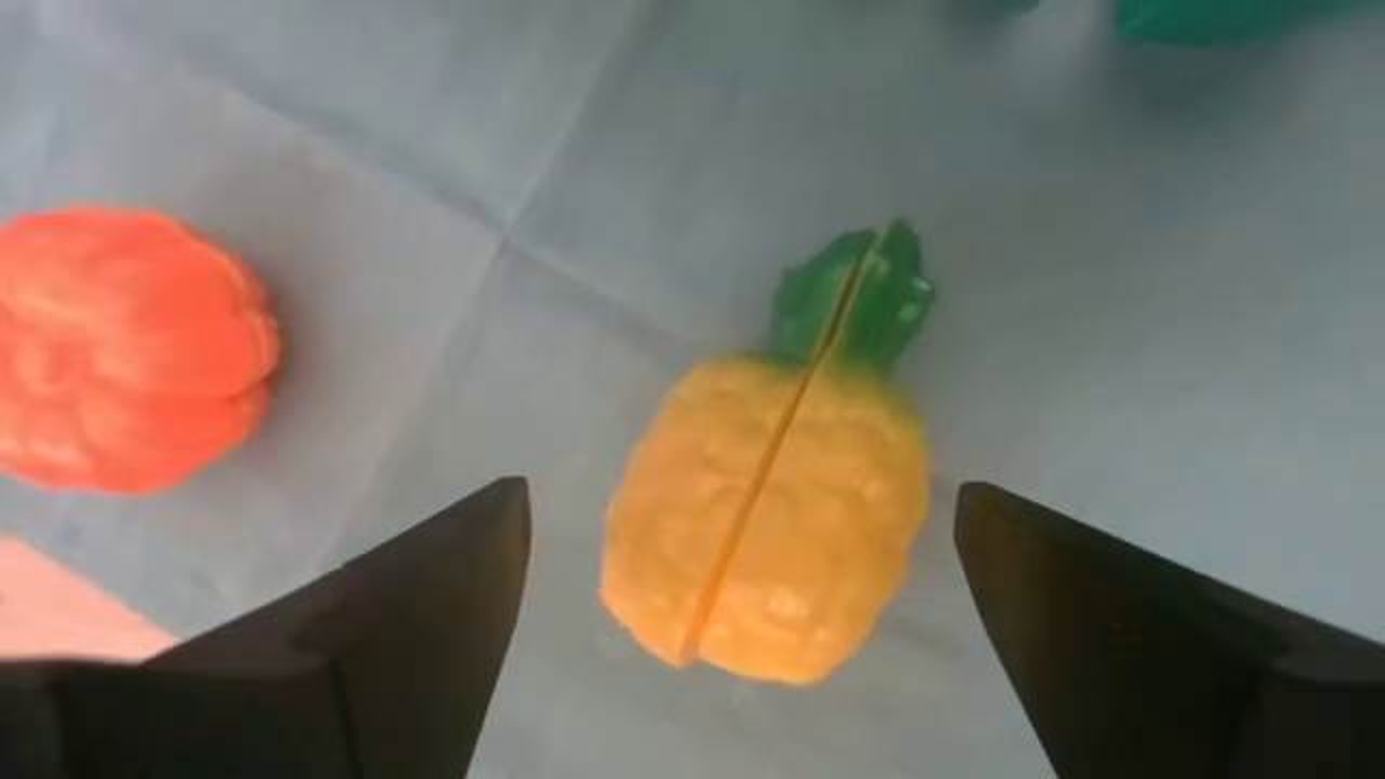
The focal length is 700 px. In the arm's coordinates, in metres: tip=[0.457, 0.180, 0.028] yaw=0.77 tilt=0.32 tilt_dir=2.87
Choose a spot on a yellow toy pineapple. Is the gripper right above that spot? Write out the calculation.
Yellow toy pineapple: at (771, 520)
Going straight down, the gripper lands at: (760, 505)
Gap right in the image ≈ 0.001 m
Gap up in the image ≈ 0.000 m
Image right, in the arm's axes = (cos(yaw), sin(yaw)) = (cos(0.77), sin(0.77)) = (0.718, 0.696)
Image up, in the arm's axes = (-sin(yaw), cos(yaw)) = (-0.696, 0.718)
Move = gap right * image right + gap up * image up = 0.001 * (0.718, 0.696) + 0.000 * (-0.696, 0.718) = (0.001, 0.001) m
New position = tip + move = (0.457, 0.180) + (0.001, 0.001) = (0.458, 0.181) m
Length of the move = sqrt(0.001^2 + 0.001^2) = 0.001 m
Lined up (within 0.02 m)? 0.001 < 0.02, so yes
